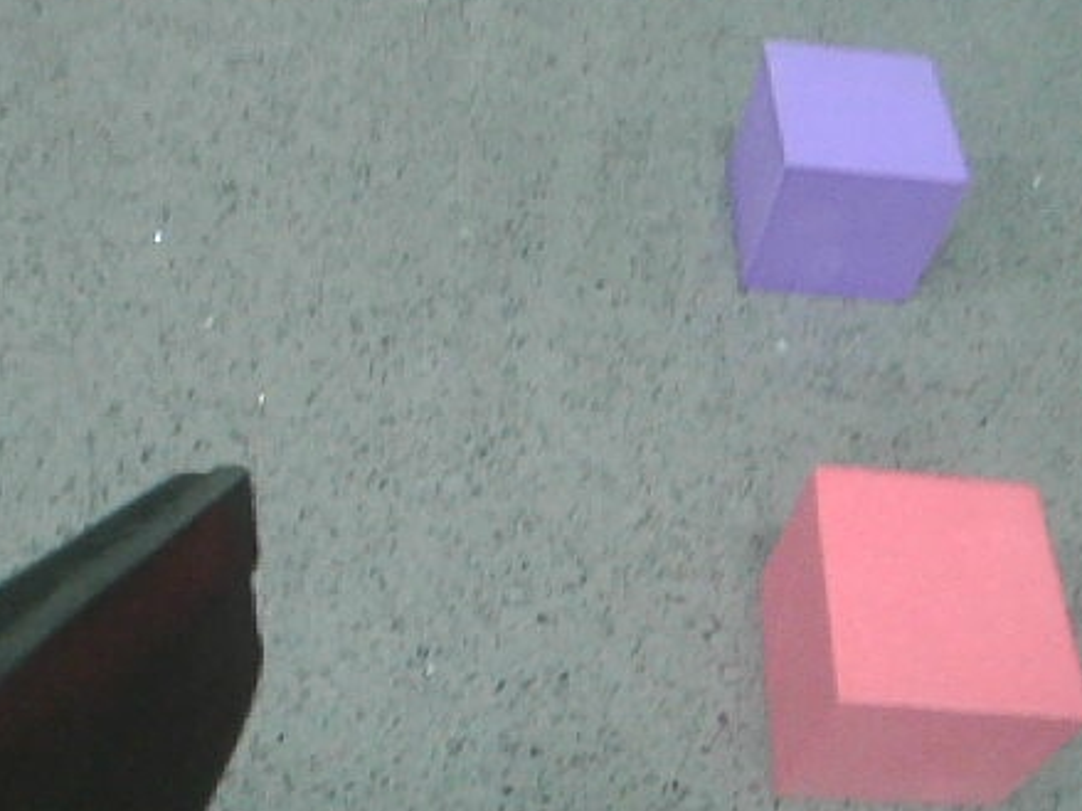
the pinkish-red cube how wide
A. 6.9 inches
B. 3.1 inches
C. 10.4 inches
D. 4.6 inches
B. 3.1 inches
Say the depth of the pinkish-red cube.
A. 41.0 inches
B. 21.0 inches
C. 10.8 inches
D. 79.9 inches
C. 10.8 inches
